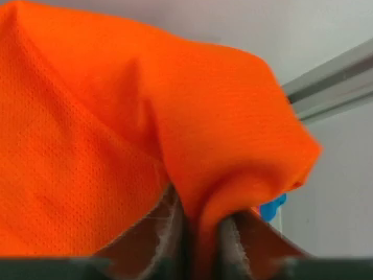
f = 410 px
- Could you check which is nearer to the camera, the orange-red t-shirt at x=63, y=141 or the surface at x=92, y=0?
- The orange-red t-shirt at x=63, y=141.
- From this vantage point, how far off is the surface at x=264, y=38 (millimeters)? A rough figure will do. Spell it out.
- Two hundred forty-nine millimetres.
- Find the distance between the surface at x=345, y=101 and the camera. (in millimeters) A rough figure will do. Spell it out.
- Two hundred ninety-seven millimetres.
